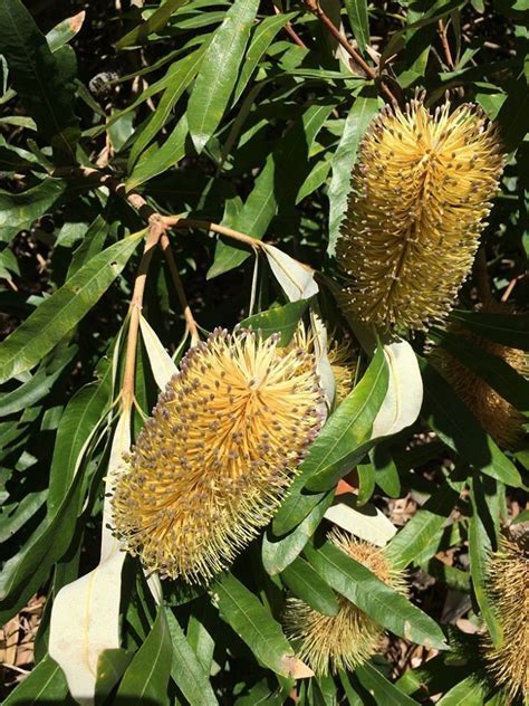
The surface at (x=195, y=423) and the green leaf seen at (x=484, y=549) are 231 mm apart.
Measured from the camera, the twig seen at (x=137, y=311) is 561 mm away.
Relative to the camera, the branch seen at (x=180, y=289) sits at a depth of 591 mm.
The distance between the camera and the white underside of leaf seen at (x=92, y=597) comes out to 509 mm.
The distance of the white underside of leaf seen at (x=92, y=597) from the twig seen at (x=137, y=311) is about 135 mm.
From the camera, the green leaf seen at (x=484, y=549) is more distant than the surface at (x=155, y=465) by 156 mm.
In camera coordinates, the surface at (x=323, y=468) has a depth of 515 mm.
